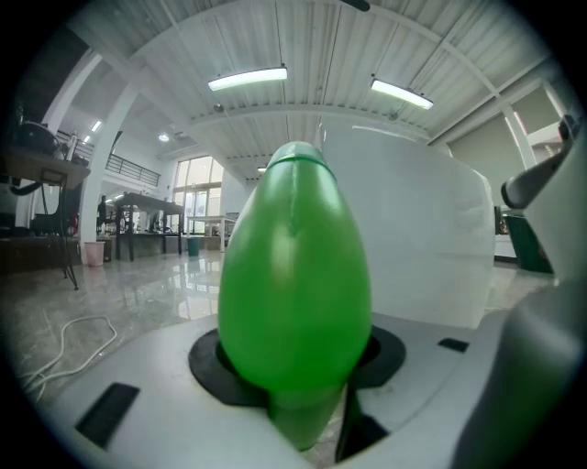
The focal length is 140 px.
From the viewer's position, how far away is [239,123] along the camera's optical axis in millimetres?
2595

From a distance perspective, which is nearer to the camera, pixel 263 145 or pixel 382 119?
pixel 382 119

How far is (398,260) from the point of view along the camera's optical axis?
0.222 meters

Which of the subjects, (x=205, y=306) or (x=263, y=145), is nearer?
(x=205, y=306)

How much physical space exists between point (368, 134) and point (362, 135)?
1.3 cm

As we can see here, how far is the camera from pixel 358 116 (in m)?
2.113

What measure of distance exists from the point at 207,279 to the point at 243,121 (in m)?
3.398

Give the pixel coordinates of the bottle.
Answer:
[294,275]

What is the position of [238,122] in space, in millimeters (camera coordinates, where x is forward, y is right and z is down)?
(2563, -1311, -2624)

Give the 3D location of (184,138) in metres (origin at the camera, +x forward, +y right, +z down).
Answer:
(5.454, -6.038, -5.274)

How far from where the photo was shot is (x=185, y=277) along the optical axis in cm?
99.9

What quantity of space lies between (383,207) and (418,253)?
119mm

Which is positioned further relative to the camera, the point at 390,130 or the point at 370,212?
the point at 390,130

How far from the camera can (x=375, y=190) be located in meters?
0.221

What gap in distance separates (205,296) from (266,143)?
4070 millimetres

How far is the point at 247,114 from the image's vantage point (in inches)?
85.83

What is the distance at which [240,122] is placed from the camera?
8.441ft

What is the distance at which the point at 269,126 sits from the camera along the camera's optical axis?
110.55 inches
